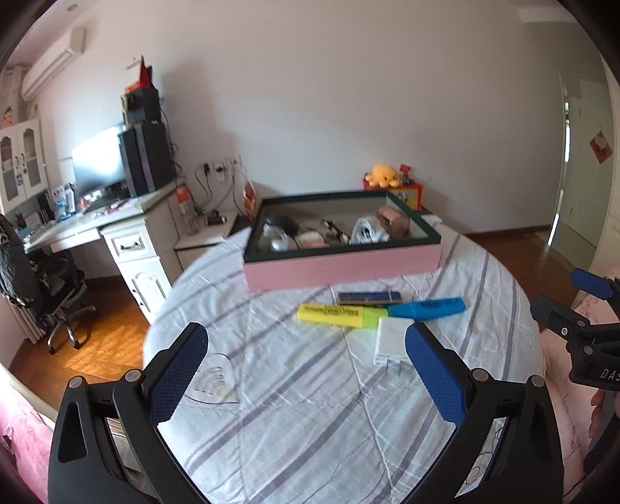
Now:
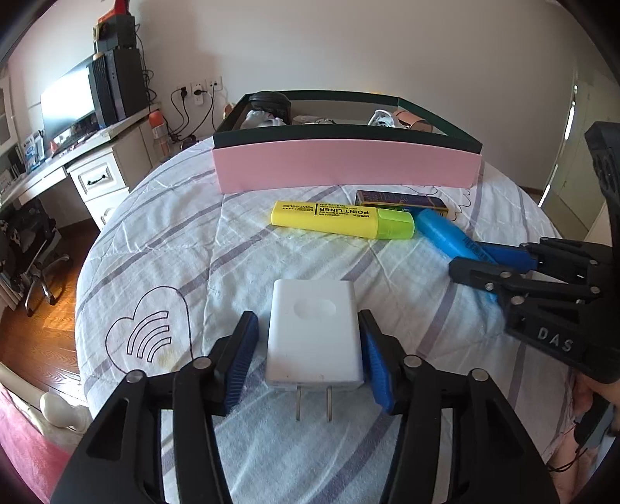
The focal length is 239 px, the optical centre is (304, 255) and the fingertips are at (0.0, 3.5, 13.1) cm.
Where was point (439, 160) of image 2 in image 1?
[408, 256]
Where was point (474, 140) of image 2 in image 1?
[436, 234]
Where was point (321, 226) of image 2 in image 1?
[320, 320]
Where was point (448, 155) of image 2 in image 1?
[415, 251]
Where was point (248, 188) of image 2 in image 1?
[266, 288]
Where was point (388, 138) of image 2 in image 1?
[367, 249]
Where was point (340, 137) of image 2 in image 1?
[331, 254]
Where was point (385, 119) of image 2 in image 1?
[367, 226]
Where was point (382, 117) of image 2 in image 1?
[365, 224]
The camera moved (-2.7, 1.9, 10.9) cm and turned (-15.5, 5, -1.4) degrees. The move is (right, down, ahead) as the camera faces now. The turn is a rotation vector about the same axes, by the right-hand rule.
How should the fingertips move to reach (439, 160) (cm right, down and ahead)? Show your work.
Same point in image 1: (408, 256)
Lens distortion: too large to triangulate
Depth ≈ 20.2 cm
Right of the camera ≈ 13.7 cm
Down from the camera ≈ -9.7 cm
From the fingertips = (right, down, depth) - fingertips = (13.7, -9.7, 20.2) - (0.0, 3.5, 13.1) = (13.7, -13.2, 7.1) cm
Between the fingers? no
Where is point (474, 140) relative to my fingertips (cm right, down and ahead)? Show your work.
Same point in image 1: (436, 234)
Lens distortion: too large to triangulate
Depth ≈ 19.9 cm
Right of the camera ≈ 19.5 cm
Down from the camera ≈ -13.1 cm
From the fingertips = (right, down, depth) - fingertips = (19.5, -13.1, 19.9) - (0.0, 3.5, 13.1) = (19.5, -16.6, 6.8) cm
Between the fingers? no
